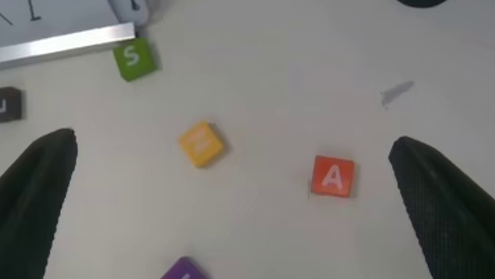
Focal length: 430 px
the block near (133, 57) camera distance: 0.381 m
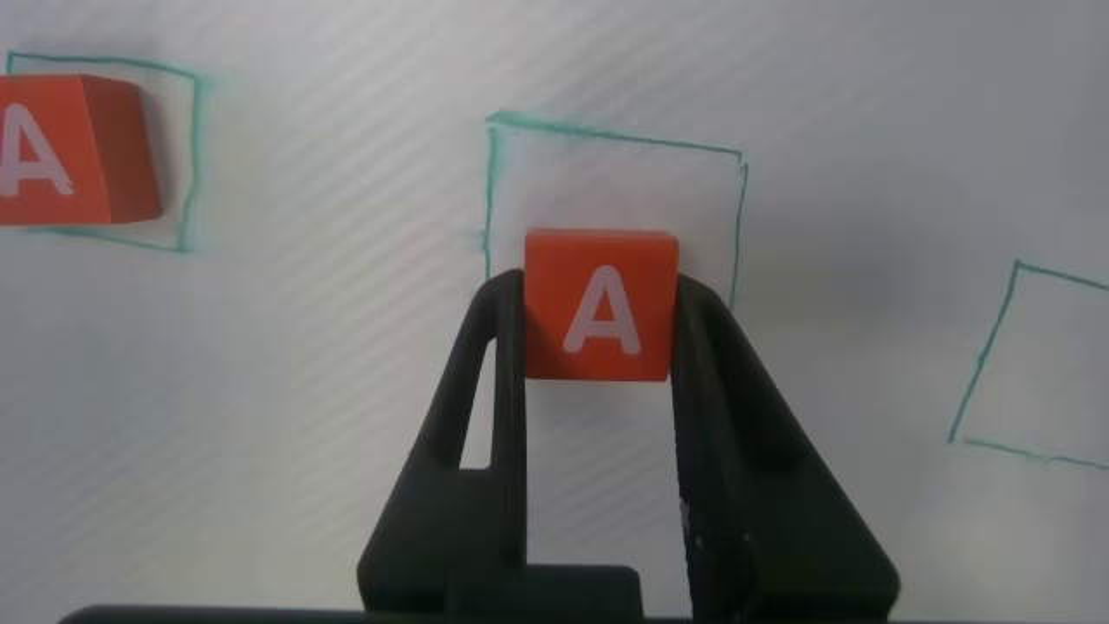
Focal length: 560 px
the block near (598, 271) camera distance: 0.110 m
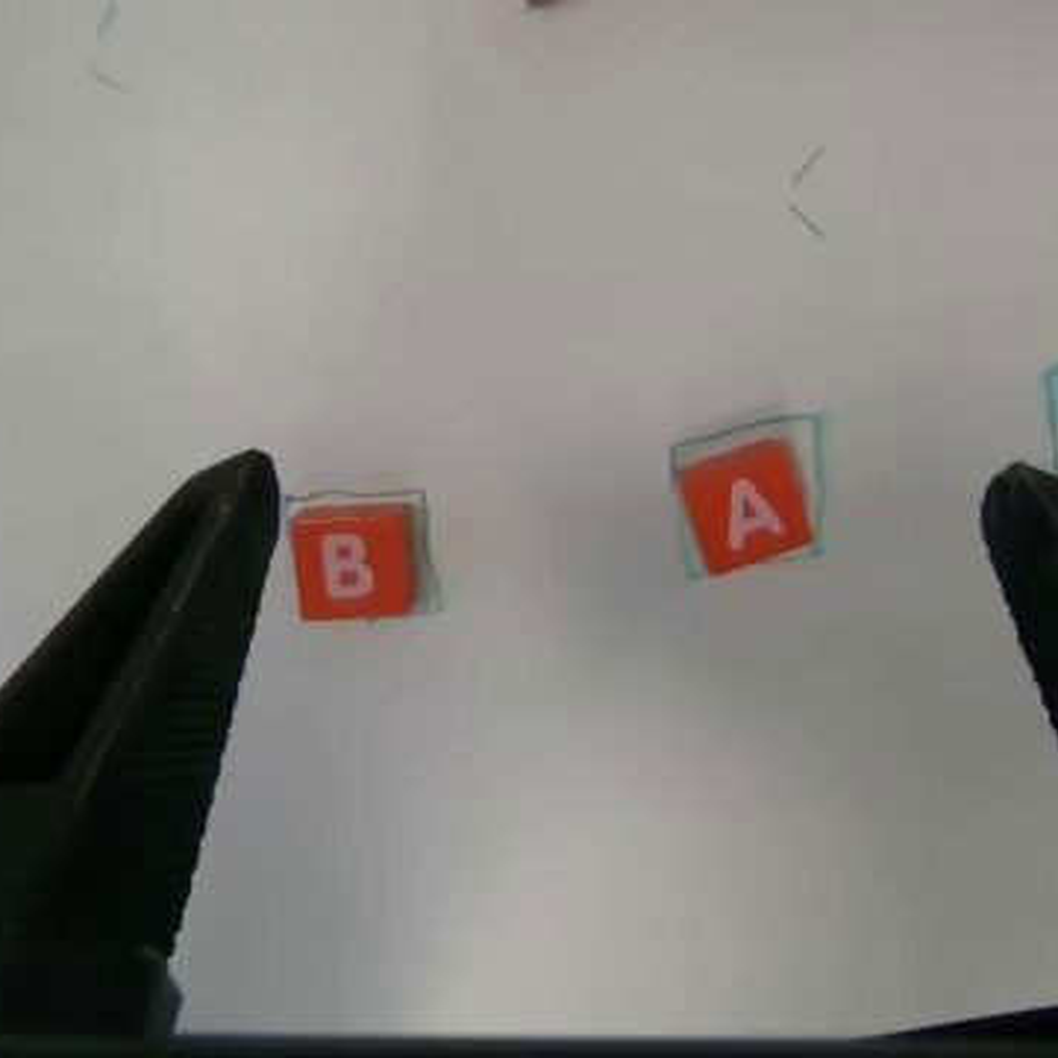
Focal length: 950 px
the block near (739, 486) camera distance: 0.253 m
